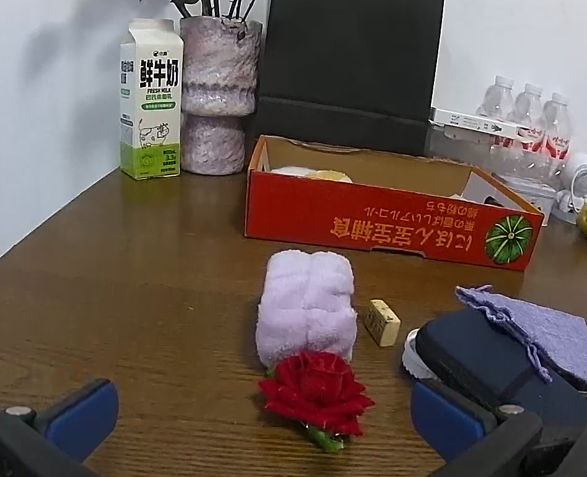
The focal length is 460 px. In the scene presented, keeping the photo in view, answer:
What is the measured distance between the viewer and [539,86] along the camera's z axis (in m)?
0.74

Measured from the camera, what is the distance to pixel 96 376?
0.25 metres

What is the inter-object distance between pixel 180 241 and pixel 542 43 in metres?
0.73

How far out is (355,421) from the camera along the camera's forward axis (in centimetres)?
22.5

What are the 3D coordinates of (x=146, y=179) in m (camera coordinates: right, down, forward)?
(-0.212, -0.088, 0.640)

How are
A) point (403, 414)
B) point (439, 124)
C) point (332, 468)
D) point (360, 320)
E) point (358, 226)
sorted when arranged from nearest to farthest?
point (332, 468), point (403, 414), point (360, 320), point (358, 226), point (439, 124)

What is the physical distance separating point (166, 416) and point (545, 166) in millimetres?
771

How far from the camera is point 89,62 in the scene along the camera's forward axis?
2.391 ft

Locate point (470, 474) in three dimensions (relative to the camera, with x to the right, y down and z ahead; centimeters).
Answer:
(3.2, 4.1, 6.9)

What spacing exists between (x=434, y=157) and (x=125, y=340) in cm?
56.1

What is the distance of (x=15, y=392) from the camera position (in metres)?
0.22

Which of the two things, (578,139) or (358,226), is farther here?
(578,139)

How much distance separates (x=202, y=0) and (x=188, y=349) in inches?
20.23

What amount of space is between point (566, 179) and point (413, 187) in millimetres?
332

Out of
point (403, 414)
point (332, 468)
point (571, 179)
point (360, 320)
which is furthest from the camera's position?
point (571, 179)

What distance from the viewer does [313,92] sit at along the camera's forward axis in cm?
65.1

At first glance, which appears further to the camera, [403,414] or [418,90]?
[418,90]

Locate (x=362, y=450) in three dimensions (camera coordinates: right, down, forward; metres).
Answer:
(0.038, 0.112, 0.224)

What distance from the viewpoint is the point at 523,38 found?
70.7cm

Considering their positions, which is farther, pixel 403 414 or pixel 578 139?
pixel 578 139

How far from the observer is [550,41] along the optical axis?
70.4 centimetres

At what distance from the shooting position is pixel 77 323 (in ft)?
0.97

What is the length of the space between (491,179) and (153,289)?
0.48 meters
